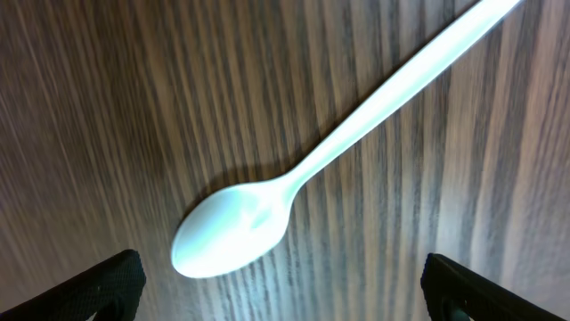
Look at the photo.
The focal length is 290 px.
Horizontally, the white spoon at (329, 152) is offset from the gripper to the right.
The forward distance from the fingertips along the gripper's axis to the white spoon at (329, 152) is 33 millimetres.
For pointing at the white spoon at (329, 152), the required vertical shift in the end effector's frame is up.
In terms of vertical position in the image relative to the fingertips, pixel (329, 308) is further down.
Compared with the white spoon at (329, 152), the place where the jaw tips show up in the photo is lower.
